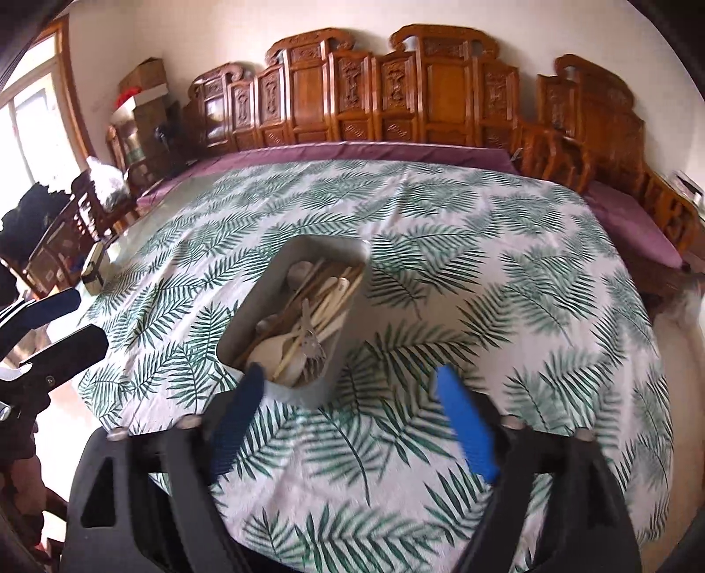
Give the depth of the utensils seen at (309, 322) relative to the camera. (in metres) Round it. 0.31 m
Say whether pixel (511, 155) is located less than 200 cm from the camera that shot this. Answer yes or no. yes
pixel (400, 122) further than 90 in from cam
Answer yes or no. no
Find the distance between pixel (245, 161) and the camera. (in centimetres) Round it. 123 cm
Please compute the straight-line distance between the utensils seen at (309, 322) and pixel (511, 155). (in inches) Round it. 47 in
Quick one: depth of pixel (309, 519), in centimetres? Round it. 18 cm
